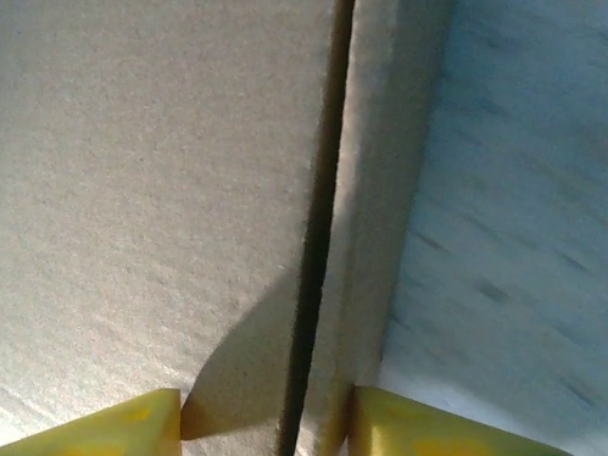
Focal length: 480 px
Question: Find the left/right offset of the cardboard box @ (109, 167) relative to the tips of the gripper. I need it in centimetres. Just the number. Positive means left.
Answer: 3.3

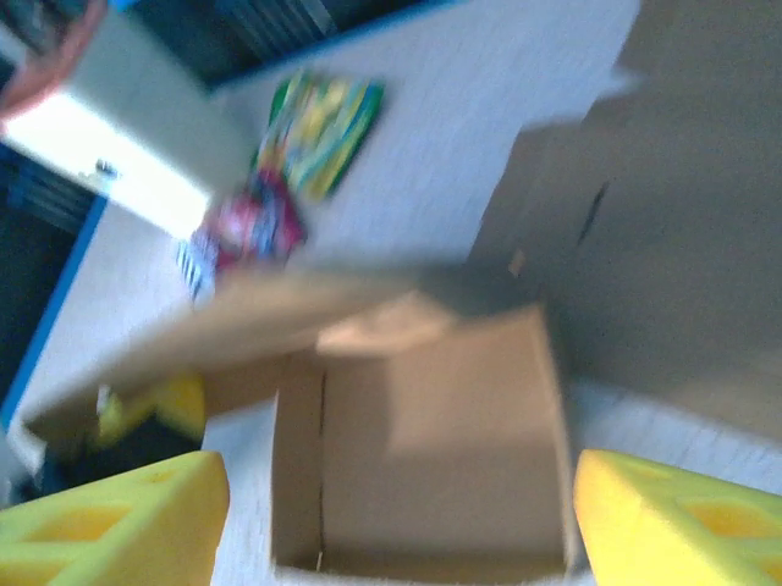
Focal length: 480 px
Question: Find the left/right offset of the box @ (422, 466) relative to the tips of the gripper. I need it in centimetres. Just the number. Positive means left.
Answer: -1.7

